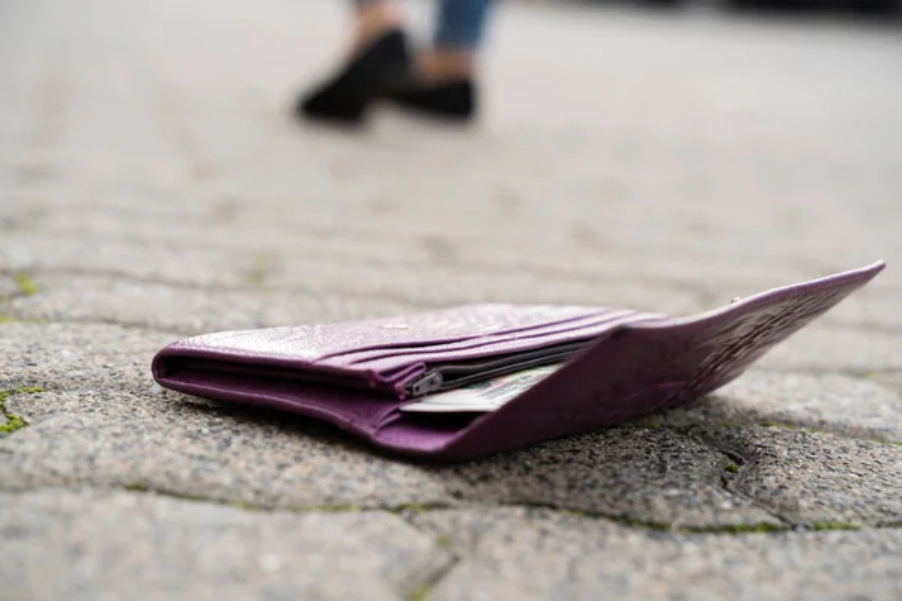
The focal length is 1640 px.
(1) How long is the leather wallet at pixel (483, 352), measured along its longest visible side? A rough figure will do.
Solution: roughly 198 mm
